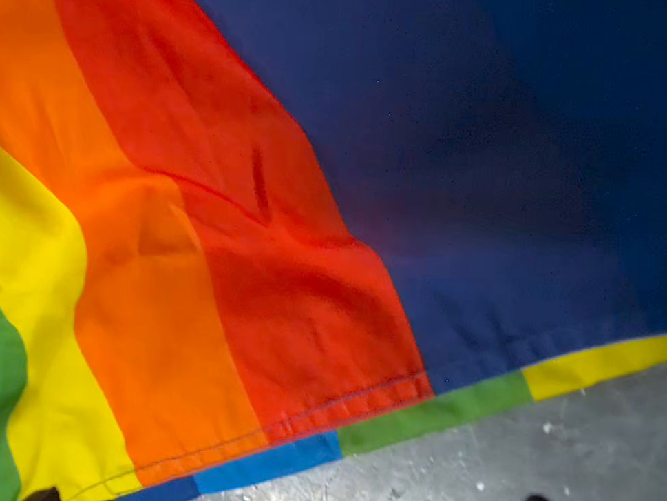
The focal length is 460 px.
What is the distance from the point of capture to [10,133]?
186 millimetres

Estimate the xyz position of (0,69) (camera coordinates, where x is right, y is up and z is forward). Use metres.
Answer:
(-0.139, 0.070, 0.180)

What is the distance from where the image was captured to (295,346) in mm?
174

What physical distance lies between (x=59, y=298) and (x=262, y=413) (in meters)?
0.109

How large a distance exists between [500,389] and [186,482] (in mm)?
130

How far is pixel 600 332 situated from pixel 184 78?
16.1 centimetres

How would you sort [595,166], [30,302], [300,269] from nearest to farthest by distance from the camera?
[595,166] < [300,269] < [30,302]

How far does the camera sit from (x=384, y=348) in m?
0.167

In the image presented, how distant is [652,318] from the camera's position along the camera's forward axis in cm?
14.8

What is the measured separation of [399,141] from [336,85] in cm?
2.8

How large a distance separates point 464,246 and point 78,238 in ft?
0.526

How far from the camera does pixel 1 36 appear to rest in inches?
7.00

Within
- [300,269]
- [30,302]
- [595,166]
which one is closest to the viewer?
[595,166]

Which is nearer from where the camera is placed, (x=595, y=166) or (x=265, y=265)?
(x=595, y=166)

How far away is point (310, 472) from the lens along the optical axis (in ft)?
0.629

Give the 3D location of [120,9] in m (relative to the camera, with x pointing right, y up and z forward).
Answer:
(-0.082, 0.086, 0.170)

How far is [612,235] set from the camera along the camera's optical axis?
0.149 m

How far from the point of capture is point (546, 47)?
15.2 cm

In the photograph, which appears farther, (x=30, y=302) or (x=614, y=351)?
(x=30, y=302)

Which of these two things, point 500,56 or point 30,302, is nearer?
point 500,56

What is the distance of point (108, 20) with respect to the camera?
0.171 metres

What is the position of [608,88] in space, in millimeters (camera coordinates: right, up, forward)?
(83, 46, 149)

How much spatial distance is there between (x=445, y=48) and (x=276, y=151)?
0.211 feet
